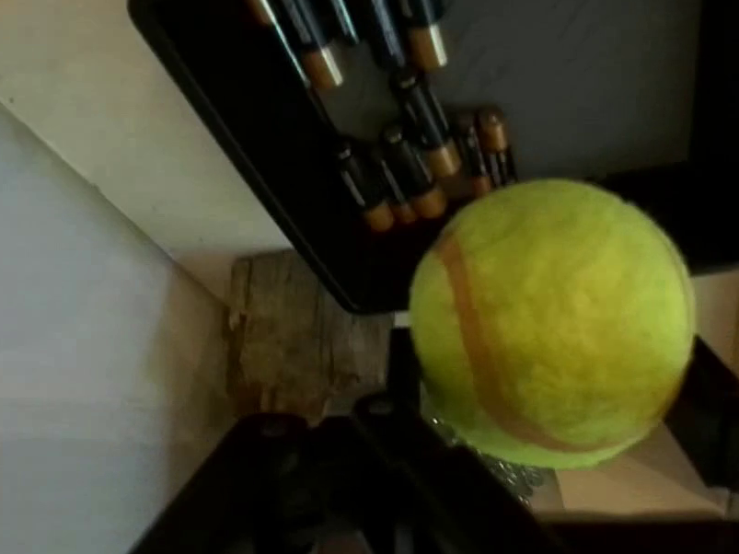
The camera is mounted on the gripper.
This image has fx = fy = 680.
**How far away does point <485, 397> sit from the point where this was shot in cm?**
13.4

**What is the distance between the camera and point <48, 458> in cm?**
26.5

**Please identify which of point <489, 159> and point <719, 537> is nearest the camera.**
point <719, 537>

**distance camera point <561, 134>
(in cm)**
26.2

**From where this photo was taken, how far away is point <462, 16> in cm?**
21.7

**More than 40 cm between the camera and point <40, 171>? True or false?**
false

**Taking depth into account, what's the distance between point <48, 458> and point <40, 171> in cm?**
11.3

